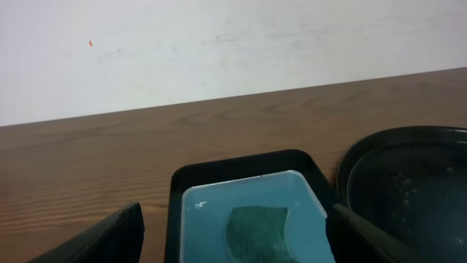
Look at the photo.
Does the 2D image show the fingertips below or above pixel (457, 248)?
above

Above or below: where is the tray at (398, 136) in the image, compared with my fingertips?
above

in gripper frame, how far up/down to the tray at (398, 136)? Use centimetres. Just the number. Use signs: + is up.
-10.5

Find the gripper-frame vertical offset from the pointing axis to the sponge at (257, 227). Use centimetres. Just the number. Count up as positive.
-12.1

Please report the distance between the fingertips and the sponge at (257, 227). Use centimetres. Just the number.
16.1

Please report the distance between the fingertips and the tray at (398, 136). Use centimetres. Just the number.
39.7

